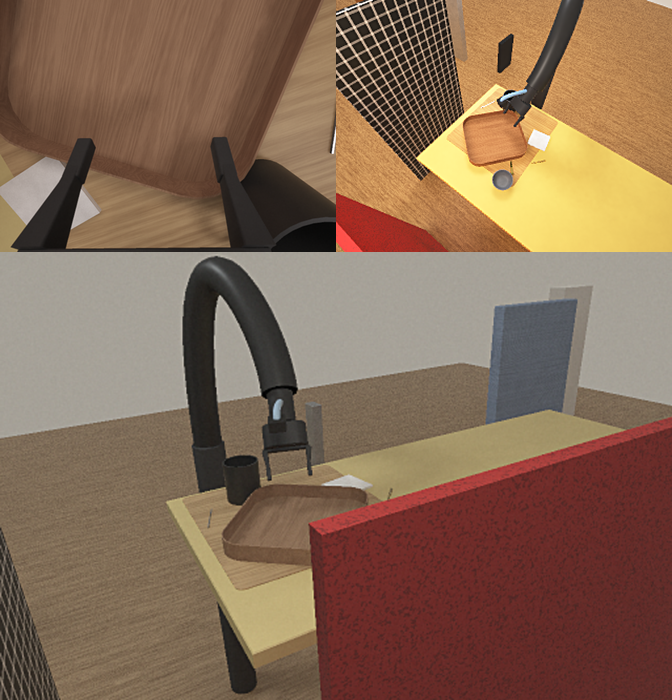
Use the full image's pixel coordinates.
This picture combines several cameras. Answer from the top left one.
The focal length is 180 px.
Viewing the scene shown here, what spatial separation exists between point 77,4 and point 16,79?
93 millimetres

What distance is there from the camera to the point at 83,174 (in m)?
0.102

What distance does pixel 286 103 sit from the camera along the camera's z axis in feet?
0.584

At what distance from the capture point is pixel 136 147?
0.623 ft

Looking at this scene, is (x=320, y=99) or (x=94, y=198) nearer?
(x=320, y=99)

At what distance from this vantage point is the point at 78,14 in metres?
0.167

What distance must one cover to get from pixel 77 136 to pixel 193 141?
120 mm

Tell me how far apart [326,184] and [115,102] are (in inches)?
9.18

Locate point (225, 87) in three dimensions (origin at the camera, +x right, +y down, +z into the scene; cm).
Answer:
(5.4, -3.7, 17.4)

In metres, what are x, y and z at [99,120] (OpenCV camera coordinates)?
(-0.068, -0.006, 0.186)

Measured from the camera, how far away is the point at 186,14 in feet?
0.536

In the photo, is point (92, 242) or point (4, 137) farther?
point (92, 242)

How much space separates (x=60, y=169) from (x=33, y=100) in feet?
0.247

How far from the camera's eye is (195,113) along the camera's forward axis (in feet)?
0.592

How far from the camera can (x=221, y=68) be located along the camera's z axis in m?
0.171

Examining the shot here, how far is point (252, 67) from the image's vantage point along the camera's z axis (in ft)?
0.557
